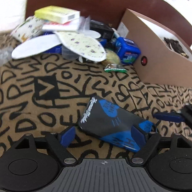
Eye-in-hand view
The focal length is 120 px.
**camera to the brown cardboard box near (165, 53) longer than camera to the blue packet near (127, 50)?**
no

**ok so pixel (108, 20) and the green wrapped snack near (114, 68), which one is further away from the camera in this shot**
pixel (108, 20)

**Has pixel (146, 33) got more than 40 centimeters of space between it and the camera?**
no

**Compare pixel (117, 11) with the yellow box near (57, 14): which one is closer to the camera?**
the yellow box near (57, 14)

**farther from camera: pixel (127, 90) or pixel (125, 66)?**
pixel (125, 66)

